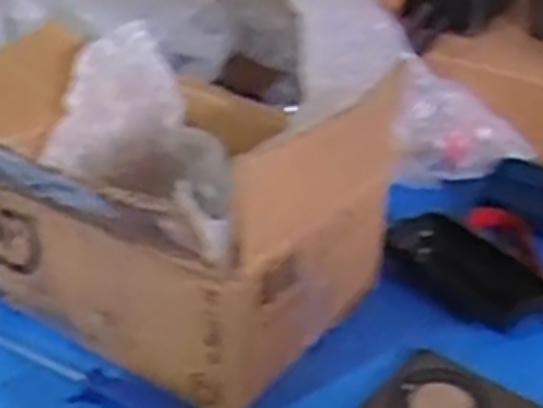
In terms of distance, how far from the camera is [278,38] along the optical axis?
79.0 centimetres

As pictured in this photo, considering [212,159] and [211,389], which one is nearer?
[211,389]

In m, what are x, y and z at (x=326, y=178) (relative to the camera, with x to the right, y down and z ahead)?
(0.029, -0.013, 0.535)

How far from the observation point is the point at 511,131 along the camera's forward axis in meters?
0.723

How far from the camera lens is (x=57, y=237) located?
565mm

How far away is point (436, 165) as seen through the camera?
2.348ft

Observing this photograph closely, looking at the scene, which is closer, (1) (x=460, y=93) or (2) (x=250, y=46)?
(1) (x=460, y=93)

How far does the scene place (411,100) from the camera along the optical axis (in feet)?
2.334

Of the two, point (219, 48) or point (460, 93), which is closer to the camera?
point (460, 93)

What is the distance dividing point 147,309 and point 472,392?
184 millimetres

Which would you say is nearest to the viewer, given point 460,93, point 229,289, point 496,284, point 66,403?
point 229,289

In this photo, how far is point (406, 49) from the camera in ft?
2.293

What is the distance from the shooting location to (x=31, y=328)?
0.610 meters

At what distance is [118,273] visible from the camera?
0.544 m

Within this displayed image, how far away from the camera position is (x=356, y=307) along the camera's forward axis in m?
0.635

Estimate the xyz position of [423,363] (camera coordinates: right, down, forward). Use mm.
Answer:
(88, 92, 587)

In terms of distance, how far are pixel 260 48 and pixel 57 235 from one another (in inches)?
11.87

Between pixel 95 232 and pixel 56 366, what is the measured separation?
9.7cm

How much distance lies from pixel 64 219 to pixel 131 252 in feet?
0.153

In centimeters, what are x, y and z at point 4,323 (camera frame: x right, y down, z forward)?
(-16.4, 7.4, 61.9)

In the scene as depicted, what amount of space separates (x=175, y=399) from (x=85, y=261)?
0.091 m

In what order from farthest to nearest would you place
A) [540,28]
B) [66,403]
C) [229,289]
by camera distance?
[540,28] → [66,403] → [229,289]

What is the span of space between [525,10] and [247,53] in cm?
22.2
